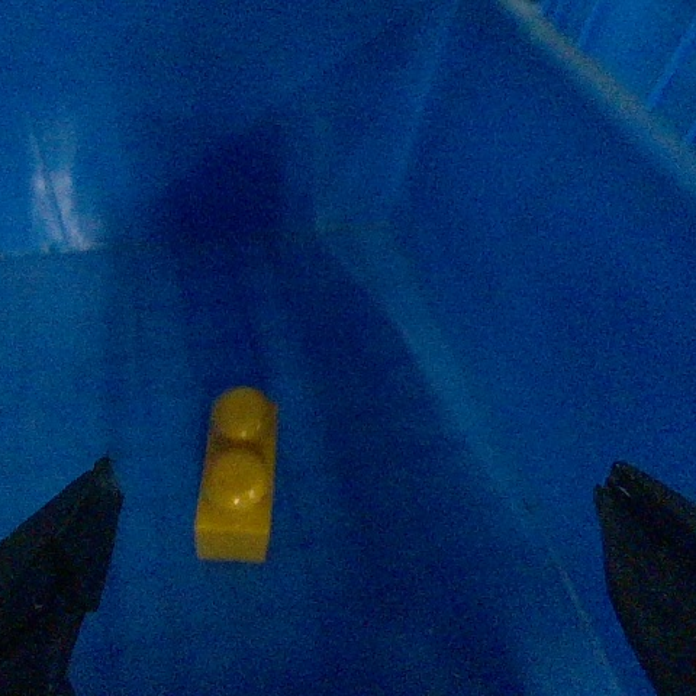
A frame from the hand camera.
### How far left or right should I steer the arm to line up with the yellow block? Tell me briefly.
Should be 0.033 m left.

